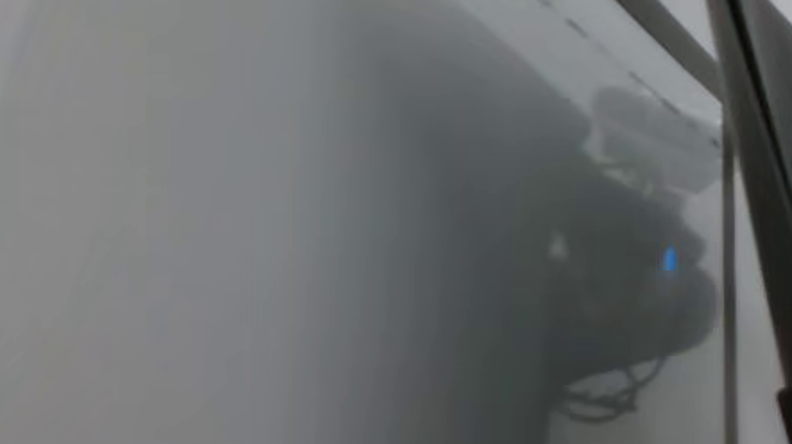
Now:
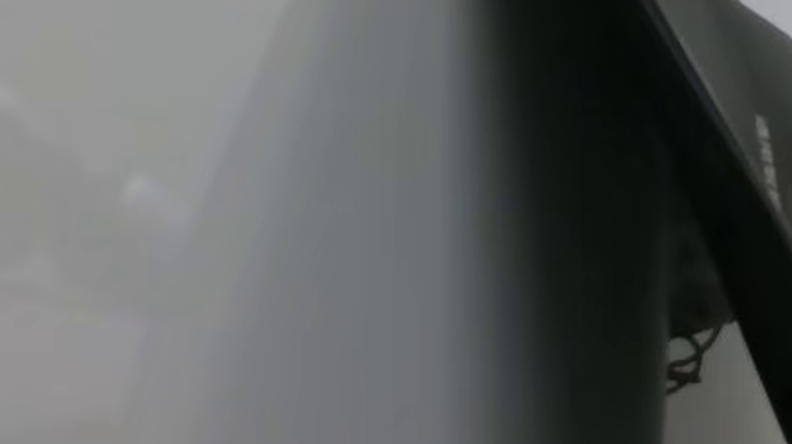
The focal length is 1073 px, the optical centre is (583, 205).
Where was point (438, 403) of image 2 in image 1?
[294, 369]
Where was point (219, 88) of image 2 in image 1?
[62, 75]
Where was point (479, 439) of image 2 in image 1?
[341, 406]
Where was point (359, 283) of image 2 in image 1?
[207, 255]
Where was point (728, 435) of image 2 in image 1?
[648, 431]
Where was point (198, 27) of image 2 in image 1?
[42, 22]
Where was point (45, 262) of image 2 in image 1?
out of view
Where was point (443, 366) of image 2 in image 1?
[301, 336]
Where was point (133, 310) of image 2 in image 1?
out of view
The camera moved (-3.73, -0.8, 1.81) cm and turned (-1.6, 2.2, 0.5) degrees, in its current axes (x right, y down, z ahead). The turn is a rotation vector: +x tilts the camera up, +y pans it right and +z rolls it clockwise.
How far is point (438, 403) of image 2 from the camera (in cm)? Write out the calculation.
In image 1: (294, 369)
Lens distortion: small
Corrected for the turn = (294, 369) rotated by (1.6, -2.2, -0.5) degrees = (252, 343)
Disparity in x = 252 - 438 = -186 px
Pixels from centre = 252 - 583 = -331 px
Depth = (focal length · move right - pixels from centre · move ahead) / disparity = (1073 · (-3.73) - (-331) · 1.81) / (-186) = (-4002.29 - (-599.11)) / (-186) = -3403.18 / (-186) = 18.3 cm
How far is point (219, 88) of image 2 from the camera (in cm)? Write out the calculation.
In image 1: (62, 75)
Lens distortion: small
Corrected for the turn = (62, 75) rotated by (1.6, -2.2, -0.5) degrees = (7, 46)
Disparity in x = 7 - 219 = -212 px
Pixels from centre = 7 - 583 = -576 px
Depth = (focal length · move right - pixels from centre · move ahead) / disparity = (1073 · (-3.73) - (-576) · 1.81) / (-212) = (-4002.29 - (-1042.56)) / (-212) = -2959.73 / (-212) = 14.0 cm
